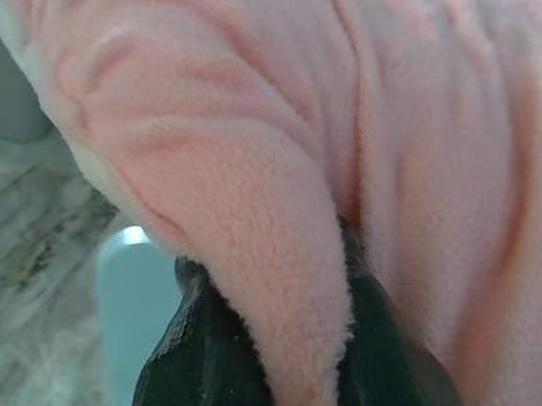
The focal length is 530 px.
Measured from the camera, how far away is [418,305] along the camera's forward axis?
86 mm

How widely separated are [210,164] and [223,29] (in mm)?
32

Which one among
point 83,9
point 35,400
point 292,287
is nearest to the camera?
point 292,287

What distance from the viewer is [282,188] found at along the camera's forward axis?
0.219 feet

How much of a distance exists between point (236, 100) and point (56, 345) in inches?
42.02

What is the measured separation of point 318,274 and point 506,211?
0.053 m

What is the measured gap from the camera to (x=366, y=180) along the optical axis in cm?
9.5

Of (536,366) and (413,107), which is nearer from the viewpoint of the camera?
(536,366)

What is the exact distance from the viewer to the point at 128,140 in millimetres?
79

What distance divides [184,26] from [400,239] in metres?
0.052

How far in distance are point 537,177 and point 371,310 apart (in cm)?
6.0

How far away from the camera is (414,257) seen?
3.58 inches

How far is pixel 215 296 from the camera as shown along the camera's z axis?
6.3 centimetres

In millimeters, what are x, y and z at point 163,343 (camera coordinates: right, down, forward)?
(-13, 17, 62)

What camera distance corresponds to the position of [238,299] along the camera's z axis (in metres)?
0.062

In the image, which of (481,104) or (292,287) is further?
(481,104)

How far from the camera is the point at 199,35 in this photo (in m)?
0.086

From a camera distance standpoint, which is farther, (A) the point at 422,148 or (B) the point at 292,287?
(A) the point at 422,148

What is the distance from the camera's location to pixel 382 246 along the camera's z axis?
9.0cm

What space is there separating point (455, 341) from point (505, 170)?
3.8cm

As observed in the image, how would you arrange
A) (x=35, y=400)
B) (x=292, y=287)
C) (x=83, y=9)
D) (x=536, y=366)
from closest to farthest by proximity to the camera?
1. (x=292, y=287)
2. (x=536, y=366)
3. (x=83, y=9)
4. (x=35, y=400)

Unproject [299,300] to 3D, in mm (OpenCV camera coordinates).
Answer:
(3, 11, 61)

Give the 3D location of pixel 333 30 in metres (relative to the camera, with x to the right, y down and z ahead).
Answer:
(0.013, -0.036, 0.110)
